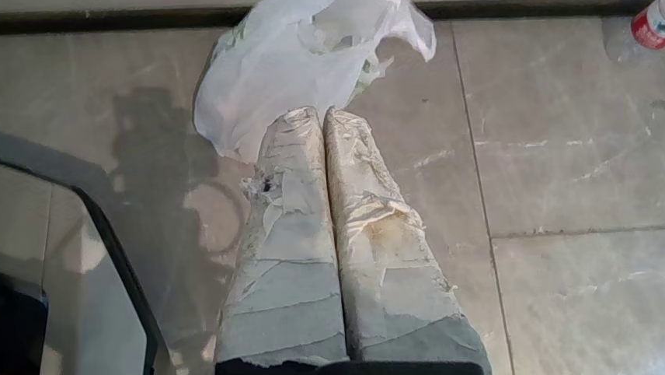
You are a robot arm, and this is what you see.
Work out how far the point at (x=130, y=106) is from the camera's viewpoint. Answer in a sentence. Measured from the camera, the point at (x=130, y=106) is 75 cm away.
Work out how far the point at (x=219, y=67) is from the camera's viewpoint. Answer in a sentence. Measured from the camera, the point at (x=219, y=67) is 62 cm away.
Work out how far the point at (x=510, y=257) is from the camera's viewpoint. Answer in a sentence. Measured from the camera, the point at (x=510, y=257) is 78 cm away.
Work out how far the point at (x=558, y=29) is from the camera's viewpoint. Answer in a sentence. Measured from the camera, the point at (x=558, y=29) is 89 cm away.
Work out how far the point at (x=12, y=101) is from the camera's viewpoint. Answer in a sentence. Measured from the camera, the point at (x=12, y=101) is 72 cm away.
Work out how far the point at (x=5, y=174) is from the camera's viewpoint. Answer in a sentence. Measured from the camera, the point at (x=5, y=174) is 45 cm away.
